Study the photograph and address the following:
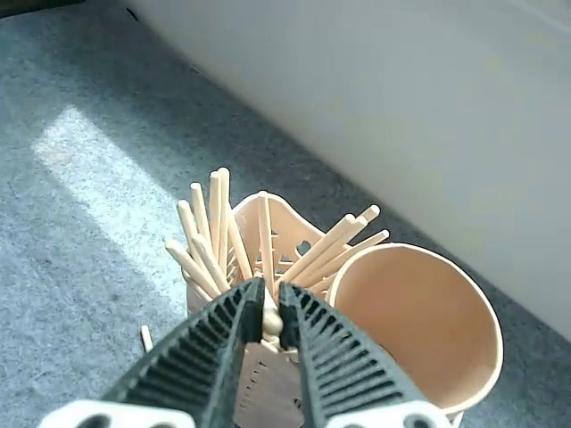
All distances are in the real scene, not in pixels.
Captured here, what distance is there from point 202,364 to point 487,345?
5.05 inches

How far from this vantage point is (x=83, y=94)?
474mm

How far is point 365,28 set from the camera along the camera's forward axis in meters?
0.38

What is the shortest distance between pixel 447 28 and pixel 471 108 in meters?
0.07

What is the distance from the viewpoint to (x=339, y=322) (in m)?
0.10

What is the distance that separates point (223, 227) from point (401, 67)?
0.856ft

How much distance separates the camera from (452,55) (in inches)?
13.41

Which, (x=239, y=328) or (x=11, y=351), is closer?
(x=239, y=328)

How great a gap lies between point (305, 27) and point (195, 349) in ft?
1.32

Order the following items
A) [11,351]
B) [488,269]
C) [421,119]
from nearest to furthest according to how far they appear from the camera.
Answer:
[11,351]
[421,119]
[488,269]

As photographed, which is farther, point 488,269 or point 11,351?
point 488,269

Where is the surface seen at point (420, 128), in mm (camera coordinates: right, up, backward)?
(122, 84, -395)

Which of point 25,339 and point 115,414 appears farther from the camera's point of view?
point 25,339

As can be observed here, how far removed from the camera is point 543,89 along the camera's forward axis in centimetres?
30.5

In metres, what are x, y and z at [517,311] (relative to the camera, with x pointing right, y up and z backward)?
(0.224, -0.099, -0.410)

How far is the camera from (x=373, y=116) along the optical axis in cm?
42.3

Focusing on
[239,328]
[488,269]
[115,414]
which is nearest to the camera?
[115,414]

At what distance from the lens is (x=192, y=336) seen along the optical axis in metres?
0.10

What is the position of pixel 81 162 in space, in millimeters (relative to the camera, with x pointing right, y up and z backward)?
(-220, 53, -414)

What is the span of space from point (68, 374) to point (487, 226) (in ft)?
1.28

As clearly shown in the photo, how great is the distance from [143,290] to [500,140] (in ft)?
1.10

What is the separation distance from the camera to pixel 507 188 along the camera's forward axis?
0.37m

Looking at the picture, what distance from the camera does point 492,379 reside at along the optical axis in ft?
0.50
